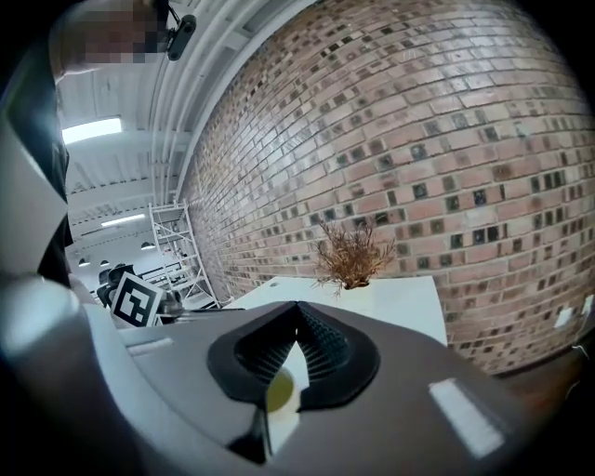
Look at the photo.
Is the distance from the camera to the surface at (202,138) greater than the distance to the surface at (363,116)?
=> yes
How far does the camera sit from the surface at (374,169)? (Unit: cm)
=> 41.5 cm
How far is the surface at (352,319) to the surface at (202,138)? (Unit: cm)
=> 191.9 cm
What's the depth to the surface at (221,245)? (Unit: cm)
=> 133.9 cm
Does the surface at (219,212) sit beyond the 160 cm mark from the camera?
=> no
Judging from the image, how far is the surface at (374,169) from the surface at (221,245)? (Unit: cm)
=> 143.5 cm
Is the surface at (352,319) out past 3 cm from the camera?
=> yes
